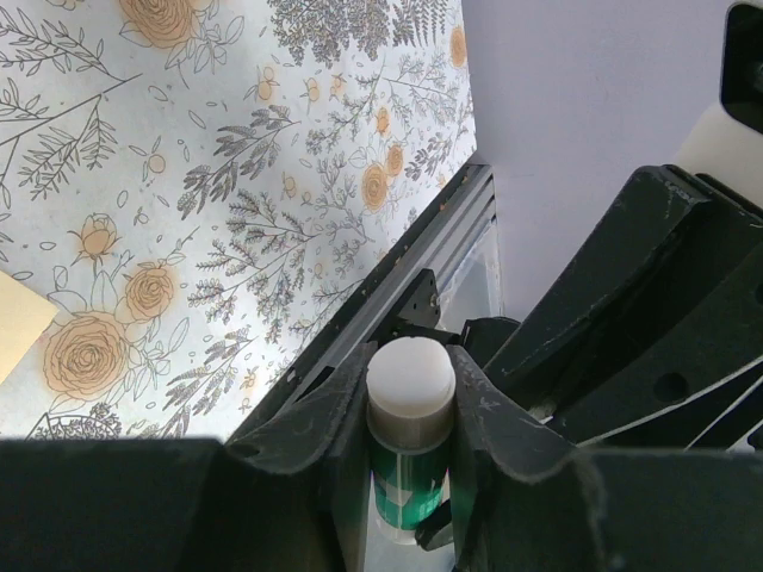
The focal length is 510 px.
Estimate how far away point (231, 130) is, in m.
0.294
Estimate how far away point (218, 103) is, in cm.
28.2
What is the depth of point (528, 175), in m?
0.671
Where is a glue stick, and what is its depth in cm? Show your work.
Position in the image: (409, 378)
Edge pixels: (371, 440), (447, 440)
Apparent size = 447 − 371 = 76 px
Actual size ≈ 1.5 cm
Depth = focal length × actual size ÷ apparent size = 510 × 1.5 ÷ 76 = 10.1 cm
